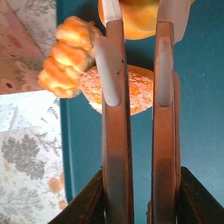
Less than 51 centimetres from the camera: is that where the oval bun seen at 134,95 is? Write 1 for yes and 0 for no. 1
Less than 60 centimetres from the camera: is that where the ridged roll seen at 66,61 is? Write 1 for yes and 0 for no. 1
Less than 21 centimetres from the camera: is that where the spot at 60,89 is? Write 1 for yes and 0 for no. 0
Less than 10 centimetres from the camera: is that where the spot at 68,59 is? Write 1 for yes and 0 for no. 0
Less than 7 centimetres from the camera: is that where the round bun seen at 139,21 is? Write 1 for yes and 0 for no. 0
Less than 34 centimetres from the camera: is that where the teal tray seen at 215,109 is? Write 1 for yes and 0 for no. 1
